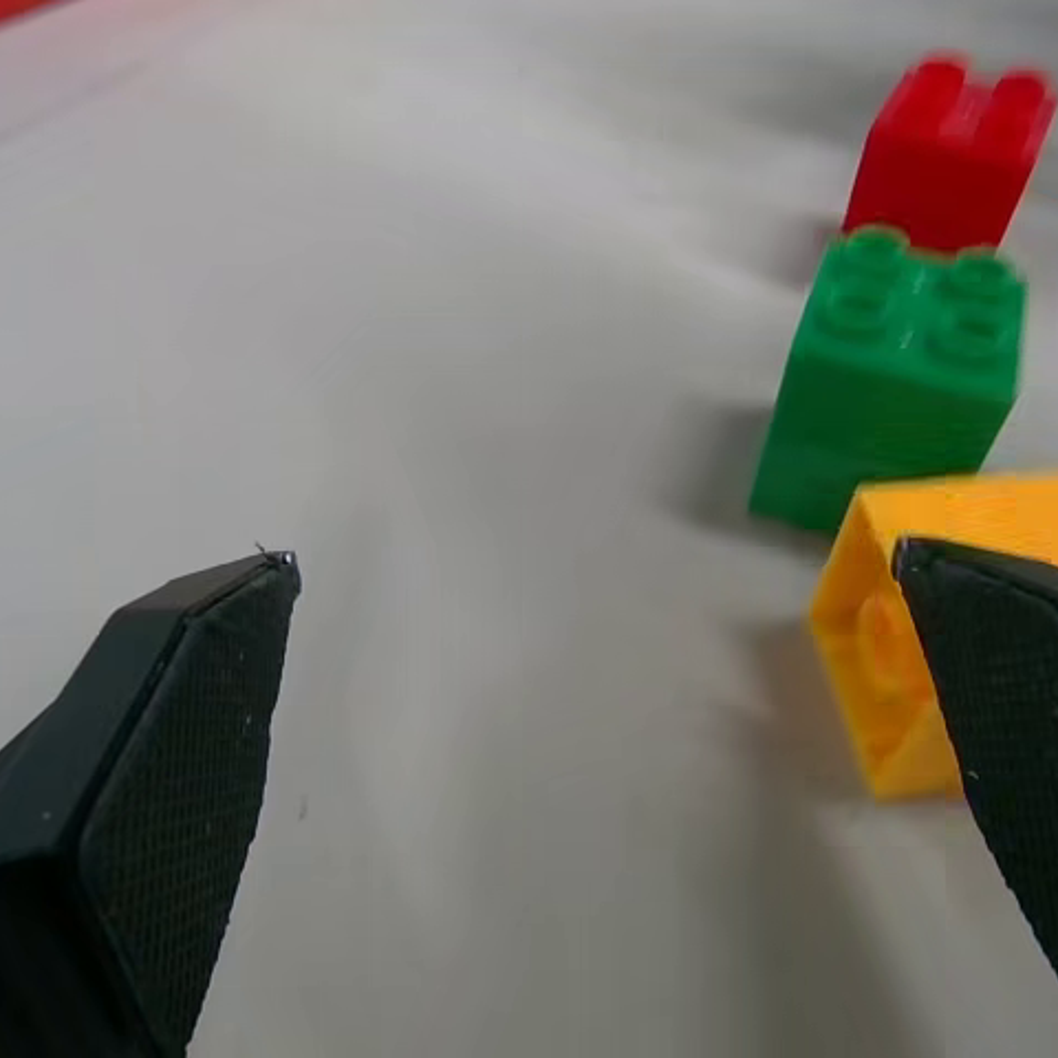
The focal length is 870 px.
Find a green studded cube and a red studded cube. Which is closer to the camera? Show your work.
Green studded cube: pixel (891, 375), depth ≈ 12.5 cm
Red studded cube: pixel (953, 150), depth ≈ 17.0 cm
Depths: 12.5 < 17.0
Answer: green studded cube
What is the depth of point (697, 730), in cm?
12.3
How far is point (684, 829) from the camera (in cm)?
11.3
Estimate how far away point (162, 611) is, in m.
0.077
